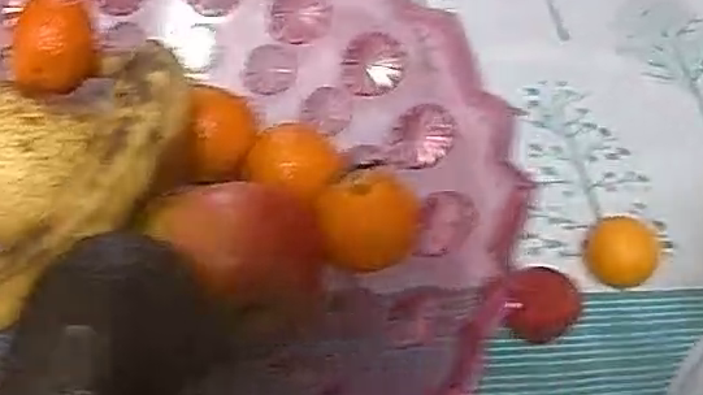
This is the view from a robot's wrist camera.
<question>After a left-right flip of the image, is the small orange at (372, 211) to the right or left of the small red fruit at (545, 304)?</question>
<answer>right</answer>
<question>If the arm adds an item to the left end of the row formed by the small orange at (372, 211) and the small red fruit at (545, 304), which one does it go next to, the small orange at (372, 211) or the small red fruit at (545, 304)?</question>
<answer>the small orange</answer>
<question>Which of the small red fruit at (545, 304) or the small orange at (372, 211) survives longer if the picture is cropped upward from its bottom?</question>
<answer>the small orange</answer>
